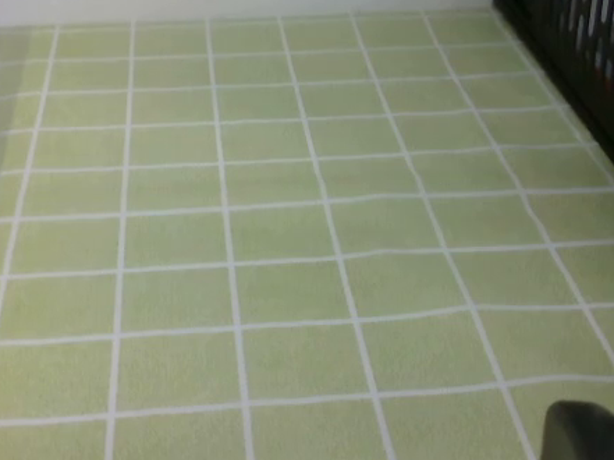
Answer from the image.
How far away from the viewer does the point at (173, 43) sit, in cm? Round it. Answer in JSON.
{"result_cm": 55}
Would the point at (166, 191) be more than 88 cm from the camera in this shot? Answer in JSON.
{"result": false}
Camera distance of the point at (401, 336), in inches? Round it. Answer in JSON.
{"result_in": 14}
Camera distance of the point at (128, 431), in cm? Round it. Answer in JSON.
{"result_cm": 30}
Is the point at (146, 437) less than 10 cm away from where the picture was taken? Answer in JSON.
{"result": false}
